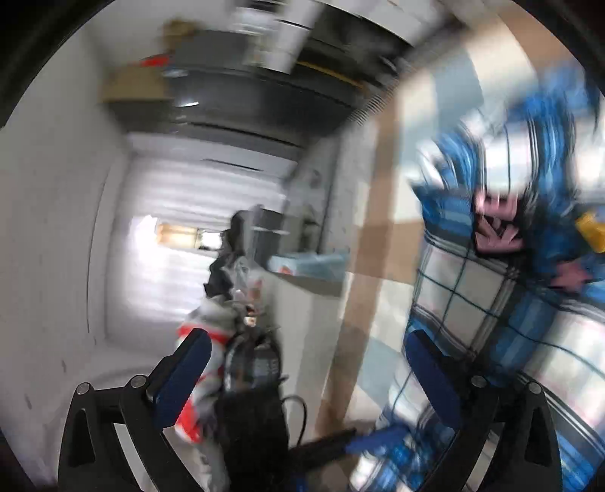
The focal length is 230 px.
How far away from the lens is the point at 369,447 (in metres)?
0.154

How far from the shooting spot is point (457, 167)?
169 mm

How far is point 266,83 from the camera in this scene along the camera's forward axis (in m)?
1.310

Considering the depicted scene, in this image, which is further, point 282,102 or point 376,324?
point 282,102

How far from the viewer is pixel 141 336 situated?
9.737ft

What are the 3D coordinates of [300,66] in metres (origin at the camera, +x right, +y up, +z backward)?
(-0.074, 1.483, -1.298)

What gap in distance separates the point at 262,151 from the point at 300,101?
1.190 meters

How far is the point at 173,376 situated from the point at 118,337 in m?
4.384

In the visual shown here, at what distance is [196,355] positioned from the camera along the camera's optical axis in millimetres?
104

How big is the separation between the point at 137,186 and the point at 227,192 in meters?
1.571

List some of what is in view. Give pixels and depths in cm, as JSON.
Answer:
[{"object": "shirt", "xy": [503, 288], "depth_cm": 12.8}]

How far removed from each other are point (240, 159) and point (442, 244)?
319.4cm

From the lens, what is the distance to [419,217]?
247mm

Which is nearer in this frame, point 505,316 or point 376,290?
point 505,316

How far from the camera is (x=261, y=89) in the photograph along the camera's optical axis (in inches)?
55.12

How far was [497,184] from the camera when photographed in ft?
0.452

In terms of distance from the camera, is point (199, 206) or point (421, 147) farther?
point (199, 206)

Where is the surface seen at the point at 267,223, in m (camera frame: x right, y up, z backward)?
(-0.322, 0.305, -1.743)
